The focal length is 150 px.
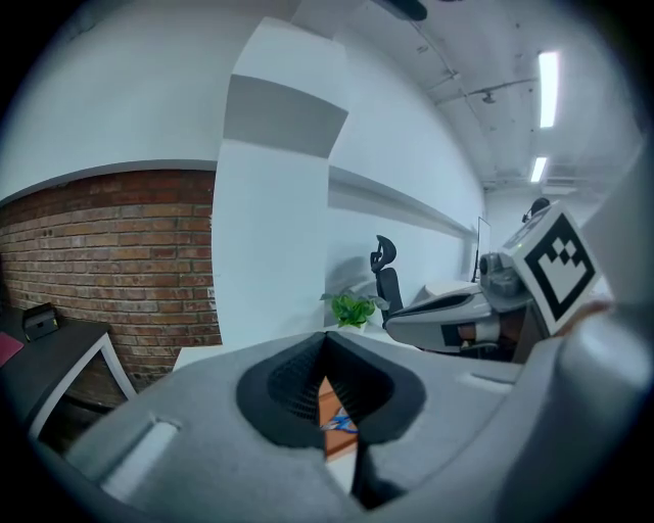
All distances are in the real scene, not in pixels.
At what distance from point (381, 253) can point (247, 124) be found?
838mm

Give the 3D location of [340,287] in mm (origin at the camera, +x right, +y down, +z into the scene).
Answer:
(87, 176, 923)

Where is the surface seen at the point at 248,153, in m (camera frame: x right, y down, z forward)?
(-0.265, -0.359, 0.438)

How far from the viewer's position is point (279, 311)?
55.9 cm

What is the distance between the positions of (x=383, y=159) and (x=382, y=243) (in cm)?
51.2

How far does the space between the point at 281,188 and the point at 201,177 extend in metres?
0.386

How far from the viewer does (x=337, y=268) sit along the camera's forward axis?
2.940 ft

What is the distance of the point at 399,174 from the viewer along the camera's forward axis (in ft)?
2.841

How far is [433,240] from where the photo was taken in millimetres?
1494

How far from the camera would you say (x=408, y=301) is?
4.412 feet

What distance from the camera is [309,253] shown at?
23.23 inches

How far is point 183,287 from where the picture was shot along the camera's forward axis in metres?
0.530

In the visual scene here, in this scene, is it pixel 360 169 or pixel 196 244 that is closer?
pixel 196 244

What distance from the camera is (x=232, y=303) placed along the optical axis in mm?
477

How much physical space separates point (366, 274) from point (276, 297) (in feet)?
2.146

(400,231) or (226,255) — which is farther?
(400,231)

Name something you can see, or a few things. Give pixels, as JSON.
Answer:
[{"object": "scissors", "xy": [342, 421]}]

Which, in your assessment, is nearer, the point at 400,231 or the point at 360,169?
the point at 360,169
